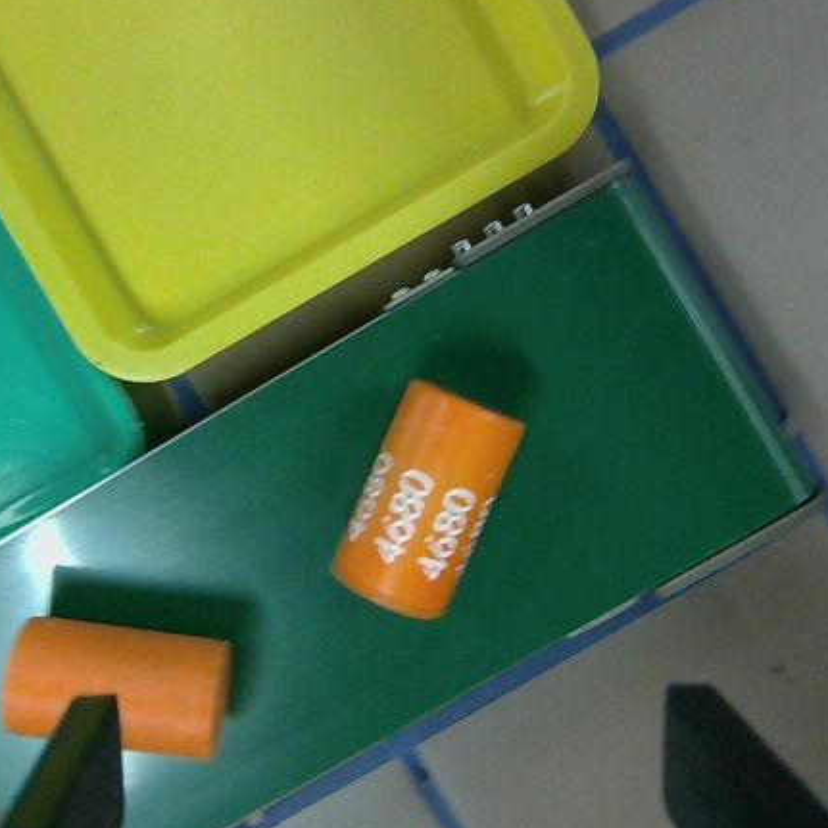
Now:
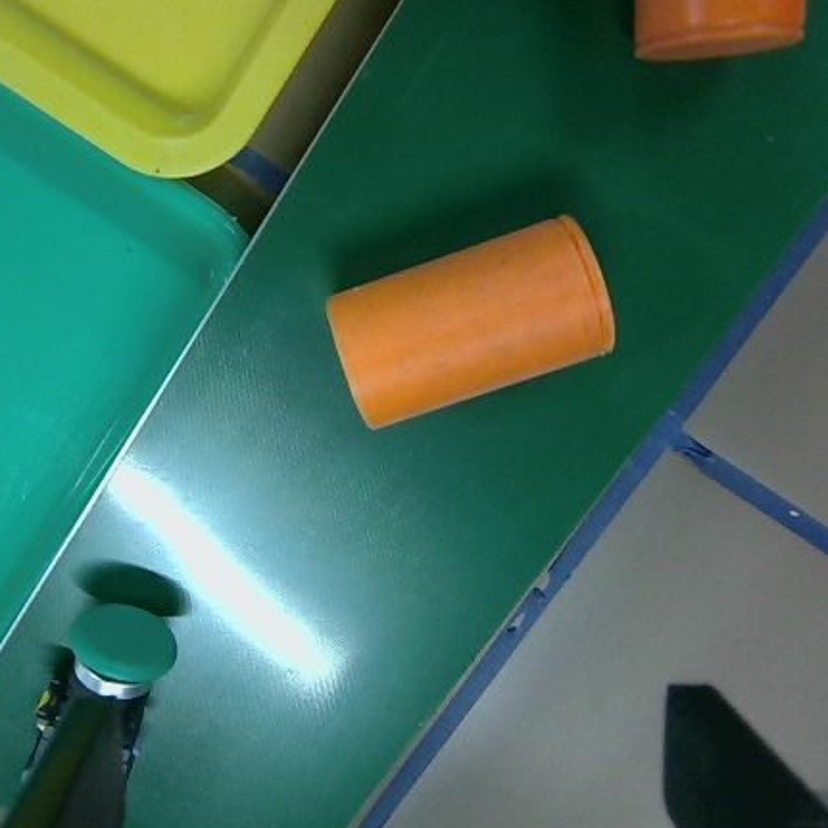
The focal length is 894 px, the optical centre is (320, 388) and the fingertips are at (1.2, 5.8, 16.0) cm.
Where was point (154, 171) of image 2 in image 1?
[96, 362]
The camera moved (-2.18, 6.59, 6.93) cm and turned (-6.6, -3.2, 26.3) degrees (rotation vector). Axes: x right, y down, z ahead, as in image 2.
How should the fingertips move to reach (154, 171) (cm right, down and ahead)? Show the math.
In image 1: (96, 362)
Lens distortion: small
Without the rotation = (96, 362) rotated by (6.6, 3.2, -26.3) degrees = (134, 353)
Disparity in y = 353 - 171 = 182 px
Pixels from centre = 353 - 388 = -35 px
Depth = (focal length × move down - pixels from centre × move ahead) / disparity = (894 × 6.59 - (-35) × 6.93) / 182 = (5891.46 - (-242.55)) / 182 = 6134.01 / 182 = 33.7 cm
Right of the camera = (x - centre x) × depth / focal length = (154 - 320) × 33.7 / 894 = -6.3 cm
Down from the camera = (y - centre y) × depth / focal length = (171 - 388) × 33.7 / 894 = -8.2 cm
From the fingertips = (right, down, depth) - fingertips = (-6.3, -8.2, 33.7) - (1.2, 5.8, 16.0) = (-7.5, -14.0, 17.7) cm
Is that point where the fingertips would close? no
